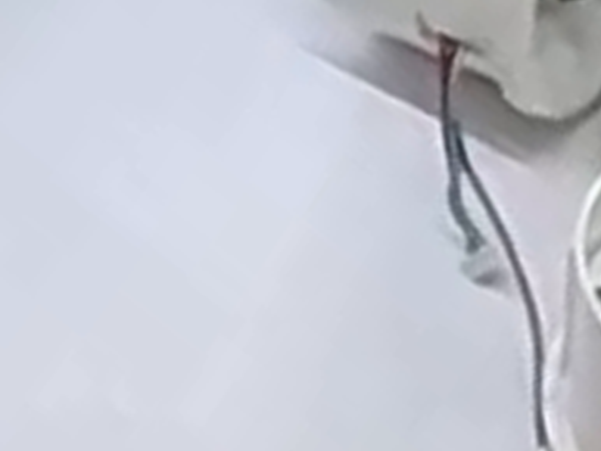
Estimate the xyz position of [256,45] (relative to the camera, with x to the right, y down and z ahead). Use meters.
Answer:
(-0.008, -0.033, 0.387)

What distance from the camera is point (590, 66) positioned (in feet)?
1.298

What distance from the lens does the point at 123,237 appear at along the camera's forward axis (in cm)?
38.3

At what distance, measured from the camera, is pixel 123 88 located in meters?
0.385

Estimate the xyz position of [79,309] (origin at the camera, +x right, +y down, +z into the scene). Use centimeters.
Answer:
(-3.9, 1.5, 38.1)

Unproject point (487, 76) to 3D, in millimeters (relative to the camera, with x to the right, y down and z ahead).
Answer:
(33, -27, 379)

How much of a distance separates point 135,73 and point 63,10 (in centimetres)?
1.7

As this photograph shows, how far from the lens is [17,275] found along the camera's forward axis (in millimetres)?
382

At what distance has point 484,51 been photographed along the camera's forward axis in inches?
14.87

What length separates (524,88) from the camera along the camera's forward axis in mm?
382

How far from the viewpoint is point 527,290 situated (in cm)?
38.1

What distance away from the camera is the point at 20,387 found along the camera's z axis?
380 millimetres

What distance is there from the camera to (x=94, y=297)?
1.253ft
